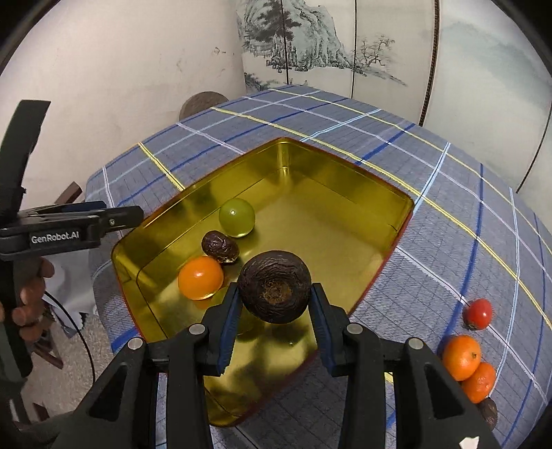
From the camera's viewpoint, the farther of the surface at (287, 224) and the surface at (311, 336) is the surface at (287, 224).
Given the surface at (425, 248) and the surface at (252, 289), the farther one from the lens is the surface at (425, 248).
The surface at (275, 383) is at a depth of 12.8 cm.
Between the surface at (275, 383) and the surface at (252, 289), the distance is 8.4 cm.
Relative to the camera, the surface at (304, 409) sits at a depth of 11.3 cm.
